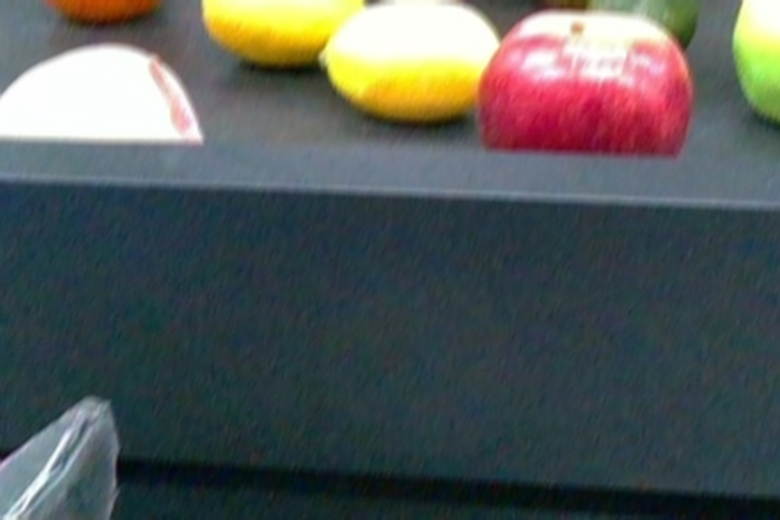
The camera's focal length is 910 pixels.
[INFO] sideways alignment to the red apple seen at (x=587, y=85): Right by 5.4 centimeters.
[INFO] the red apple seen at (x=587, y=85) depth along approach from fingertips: 21.8 centimeters.
